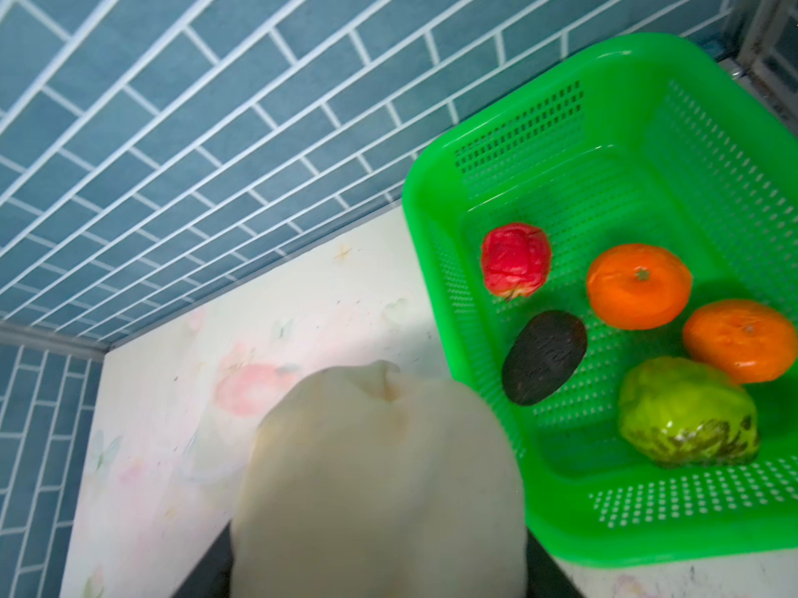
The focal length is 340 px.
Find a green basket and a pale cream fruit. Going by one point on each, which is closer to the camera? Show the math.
Green basket: pixel (661, 521), depth ≈ 21.4 cm
Pale cream fruit: pixel (375, 491), depth ≈ 6.5 cm
Depths: 6.5 < 21.4
Answer: pale cream fruit
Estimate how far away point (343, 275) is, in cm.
51.6
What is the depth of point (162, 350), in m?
0.688
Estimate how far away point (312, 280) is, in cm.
54.4
